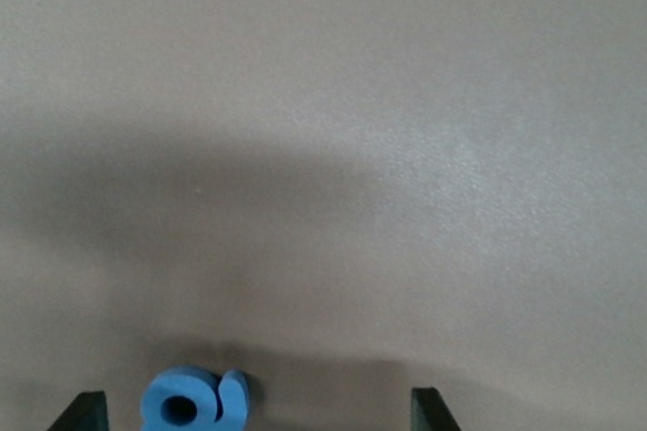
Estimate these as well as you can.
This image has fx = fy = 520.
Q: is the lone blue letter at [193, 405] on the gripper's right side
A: No
